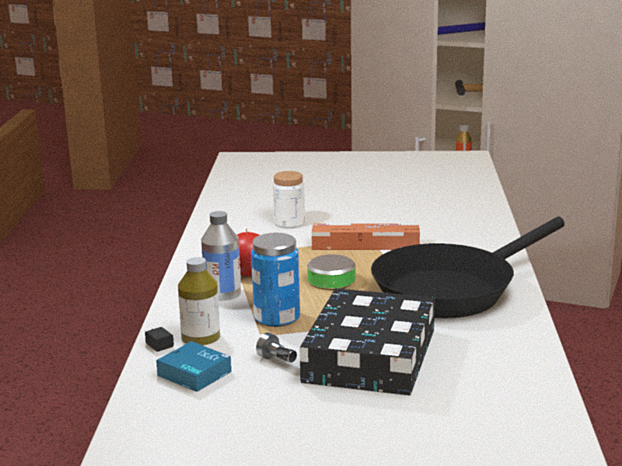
Seen from the camera, which is farther off, the spot at x=206, y=339 or the spot at x=333, y=247?

the spot at x=333, y=247

How far off is the bolt near x=274, y=348 from whoever took this picture? (Unit: feet)

5.1 feet

Could you work out the distance between the bottle near x=222, y=255 and the spot at x=459, y=311? (Unit: feet)

1.3 feet

Estimate depth: the bottle near x=222, y=255. (Unit: feet)

5.7 feet

Depth-wise, the spot at x=394, y=276 or the spot at x=15, y=453: which comes first?

the spot at x=394, y=276

Find the real distance, not the image one, between the box near x=368, y=342 and the bolt near x=274, y=348. (Unit: feet)

0.5 feet

What's the camera's distance to the spot at x=269, y=290? (Unit: feet)

5.4 feet

